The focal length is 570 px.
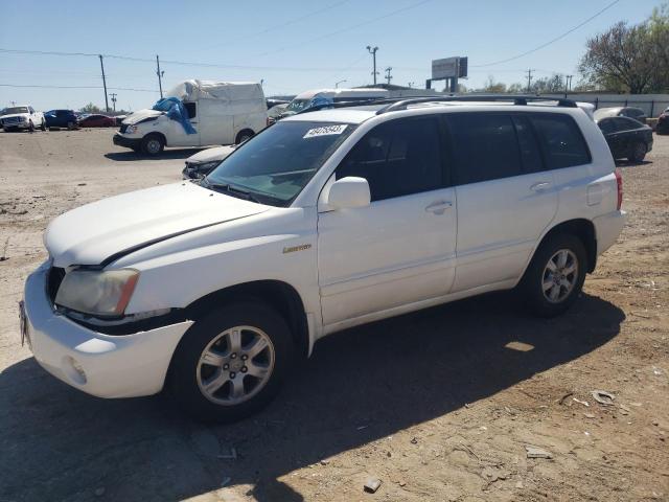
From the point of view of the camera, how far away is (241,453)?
3.19 metres

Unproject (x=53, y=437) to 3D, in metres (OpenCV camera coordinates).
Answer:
(-1.62, 1.08, 3.31)

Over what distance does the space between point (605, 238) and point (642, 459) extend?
2.49m

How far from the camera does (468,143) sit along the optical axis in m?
4.39

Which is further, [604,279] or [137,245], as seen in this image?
[604,279]

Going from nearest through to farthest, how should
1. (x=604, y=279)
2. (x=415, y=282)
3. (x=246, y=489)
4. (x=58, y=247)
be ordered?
(x=246, y=489) → (x=58, y=247) → (x=415, y=282) → (x=604, y=279)

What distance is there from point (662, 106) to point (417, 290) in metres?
49.4

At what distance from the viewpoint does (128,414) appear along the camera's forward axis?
358cm

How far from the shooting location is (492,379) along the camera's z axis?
405cm

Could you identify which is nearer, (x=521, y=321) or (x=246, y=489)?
(x=246, y=489)

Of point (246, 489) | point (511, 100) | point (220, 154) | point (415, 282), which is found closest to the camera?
point (246, 489)

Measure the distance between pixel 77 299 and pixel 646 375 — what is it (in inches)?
150

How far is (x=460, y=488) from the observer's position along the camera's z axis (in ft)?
9.52

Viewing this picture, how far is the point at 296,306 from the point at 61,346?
1349mm

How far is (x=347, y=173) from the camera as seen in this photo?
3.79 meters

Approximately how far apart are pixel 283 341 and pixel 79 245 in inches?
51.7

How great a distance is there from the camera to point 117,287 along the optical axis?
3.01 metres

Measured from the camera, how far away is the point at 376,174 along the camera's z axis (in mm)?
3926

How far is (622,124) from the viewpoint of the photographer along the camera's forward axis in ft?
56.7

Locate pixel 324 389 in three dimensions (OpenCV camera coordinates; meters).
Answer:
(-0.07, 0.95, 3.91)

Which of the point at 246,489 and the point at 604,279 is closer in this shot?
the point at 246,489

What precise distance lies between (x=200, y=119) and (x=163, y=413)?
18.2m

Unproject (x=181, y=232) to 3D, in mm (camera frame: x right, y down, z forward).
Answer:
(-868, -104, 3244)
